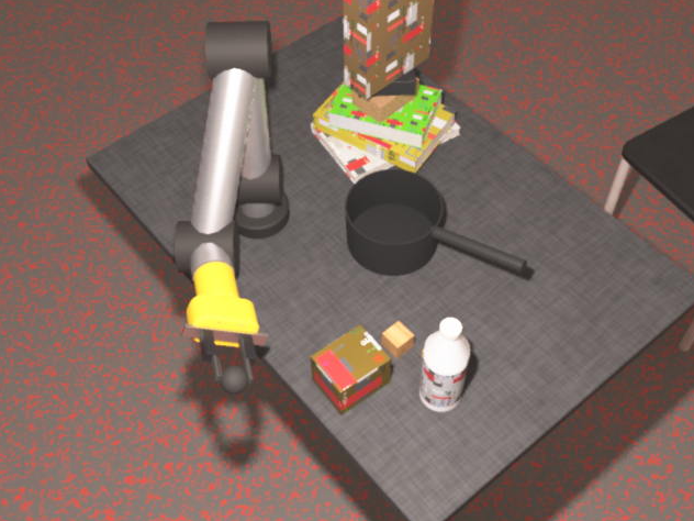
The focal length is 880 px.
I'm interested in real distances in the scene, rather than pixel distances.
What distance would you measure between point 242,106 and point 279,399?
1.204 metres

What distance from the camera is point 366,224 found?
1.612m

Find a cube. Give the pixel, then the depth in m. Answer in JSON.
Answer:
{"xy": [398, 340], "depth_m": 1.429}

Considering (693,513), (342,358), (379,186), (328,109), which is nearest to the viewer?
(342,358)

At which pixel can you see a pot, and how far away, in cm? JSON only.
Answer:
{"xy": [403, 220], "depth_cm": 161.7}

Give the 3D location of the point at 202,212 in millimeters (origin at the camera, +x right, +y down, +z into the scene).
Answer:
(-230, -76, 1391)

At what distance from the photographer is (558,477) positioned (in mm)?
2255

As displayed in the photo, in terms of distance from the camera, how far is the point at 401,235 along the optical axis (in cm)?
159.6

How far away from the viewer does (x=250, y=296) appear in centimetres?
152.7

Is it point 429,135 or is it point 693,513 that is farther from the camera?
point 693,513

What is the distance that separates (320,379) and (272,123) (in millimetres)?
615

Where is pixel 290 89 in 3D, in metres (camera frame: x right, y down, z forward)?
(-0.118, -0.357, 1.830)

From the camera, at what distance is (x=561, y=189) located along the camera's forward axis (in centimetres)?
166.1

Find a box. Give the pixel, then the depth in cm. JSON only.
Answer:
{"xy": [350, 369], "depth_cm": 135.1}

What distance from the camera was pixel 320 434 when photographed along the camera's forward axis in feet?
7.641

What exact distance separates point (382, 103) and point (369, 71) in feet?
0.332

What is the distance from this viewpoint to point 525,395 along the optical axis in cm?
141.0

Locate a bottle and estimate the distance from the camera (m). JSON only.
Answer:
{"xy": [444, 367], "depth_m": 1.281}

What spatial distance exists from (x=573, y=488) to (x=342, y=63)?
121.4 cm

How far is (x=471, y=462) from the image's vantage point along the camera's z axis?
1344mm

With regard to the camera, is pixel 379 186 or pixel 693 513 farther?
pixel 693 513
